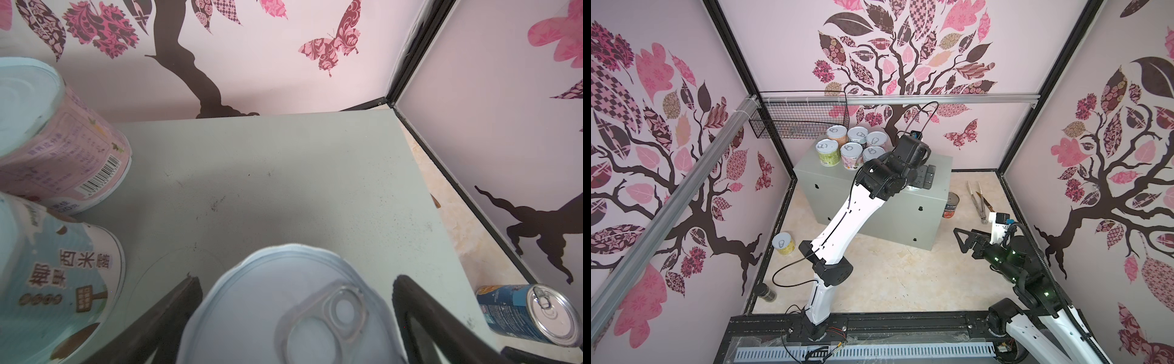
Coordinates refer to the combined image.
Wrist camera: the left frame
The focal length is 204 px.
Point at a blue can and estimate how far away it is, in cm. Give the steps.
Position in the image: (530, 314)
Endpoints: (525, 338), (535, 284)
Size in the image = sqrt((535 - 525)^2 + (338 - 284)^2) = 55 px
Real size ≈ 9.1 cm
Depth = focal length * real size / size in the image = 204 * 9.1 / 55 = 33.8 cm
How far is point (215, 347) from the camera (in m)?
0.068
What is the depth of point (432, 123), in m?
0.655
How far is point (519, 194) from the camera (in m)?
0.497
